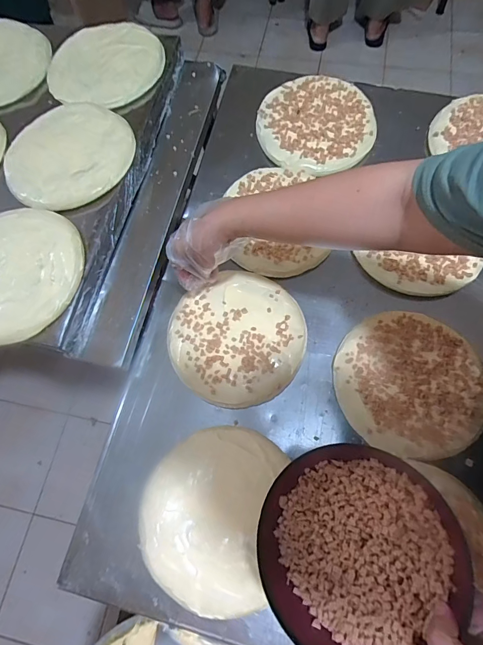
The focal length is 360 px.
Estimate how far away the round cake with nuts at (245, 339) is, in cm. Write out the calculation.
Opposite edges: (166, 339), (307, 339)
Physical size ≈ 20.5 cm
Apparent size = 307 - 166 = 141 px
Depth = focal length · physical size / apparent size = 360 · 20.5 / 141 = 52.3 cm
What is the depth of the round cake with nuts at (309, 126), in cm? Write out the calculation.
Opposite edges: (255, 125), (376, 125)
Physical size ≈ 21.3 cm
Apparent size = 376 - 255 = 121 px
Depth = focal length · physical size / apparent size = 360 · 21.3 / 121 = 63.4 cm
